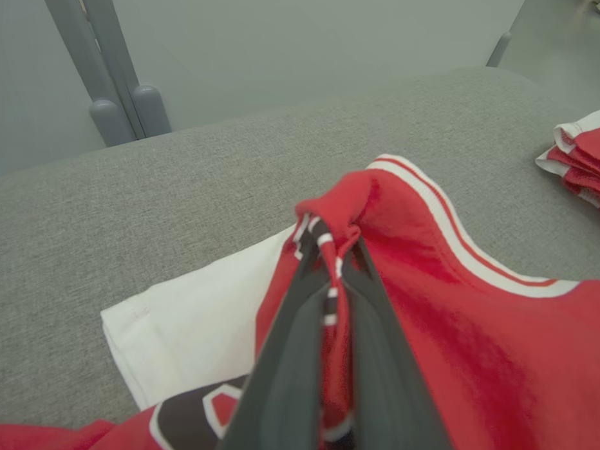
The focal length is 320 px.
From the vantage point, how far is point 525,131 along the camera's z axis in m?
0.295

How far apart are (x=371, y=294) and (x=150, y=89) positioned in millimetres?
557

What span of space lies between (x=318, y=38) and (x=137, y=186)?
1.639 feet

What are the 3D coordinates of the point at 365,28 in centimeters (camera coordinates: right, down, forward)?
(13.3, -39.8, 59.6)

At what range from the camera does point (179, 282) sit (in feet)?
0.568

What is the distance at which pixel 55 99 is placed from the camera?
44.8 cm

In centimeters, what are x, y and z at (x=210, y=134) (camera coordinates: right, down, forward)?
(-7.7, -8.1, 27.8)

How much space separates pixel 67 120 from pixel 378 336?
57.8 centimetres

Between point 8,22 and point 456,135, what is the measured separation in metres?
0.525

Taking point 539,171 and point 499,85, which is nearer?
point 539,171

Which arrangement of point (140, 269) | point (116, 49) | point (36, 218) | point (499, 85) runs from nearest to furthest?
point (140, 269) < point (36, 218) < point (499, 85) < point (116, 49)

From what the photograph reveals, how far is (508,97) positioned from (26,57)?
606 millimetres

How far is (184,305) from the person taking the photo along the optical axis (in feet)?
0.542

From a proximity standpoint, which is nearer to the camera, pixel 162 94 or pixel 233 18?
pixel 233 18

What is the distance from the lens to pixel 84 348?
5.98 inches

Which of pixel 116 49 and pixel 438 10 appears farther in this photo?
pixel 438 10

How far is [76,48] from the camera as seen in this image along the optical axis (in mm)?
418

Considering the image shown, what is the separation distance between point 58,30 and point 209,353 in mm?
468

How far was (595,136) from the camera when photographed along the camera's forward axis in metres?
0.223

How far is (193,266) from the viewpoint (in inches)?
7.09

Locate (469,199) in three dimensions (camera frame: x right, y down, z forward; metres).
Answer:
(0.132, -0.020, 0.228)

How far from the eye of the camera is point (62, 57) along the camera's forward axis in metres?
0.415

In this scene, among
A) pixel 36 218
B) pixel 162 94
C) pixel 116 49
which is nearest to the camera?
pixel 36 218
